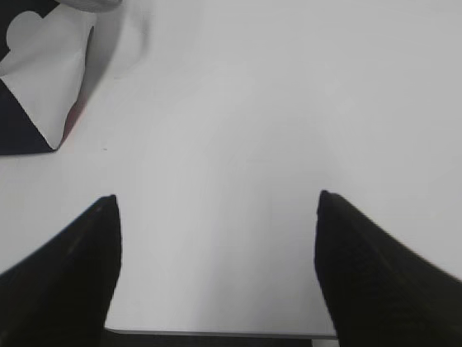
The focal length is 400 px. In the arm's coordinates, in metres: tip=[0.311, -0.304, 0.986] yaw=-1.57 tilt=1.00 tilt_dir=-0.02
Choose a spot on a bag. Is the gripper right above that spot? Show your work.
Bag: pixel (4, 54)
Going straight down, the gripper lands at: (204, 332)
Offset right in the image ~ -0.175 m
Offset up in the image ~ 0.215 m
Image right, in the arm's axes = (cos(yaw), sin(yaw)) = (cos(-1.57), sin(-1.57)) = (0.001, -1.000)
Image up, in the arm's axes = (-sin(yaw), cos(yaw)) = (1.000, 0.001)
Move = offset right * image right + offset up * image up = -0.175 * (0.001, -1.000) + 0.215 * (1.000, 0.001) = (0.215, 0.175) m
New position = tip + move = (0.311, -0.304) + (0.215, 0.175) = (0.526, -0.129) m
Distance to move = sqrt(0.215**2 + 0.175**2) = 0.277 m
Lined up (within 0.02 m)? 0.277 >= 0.02, so no
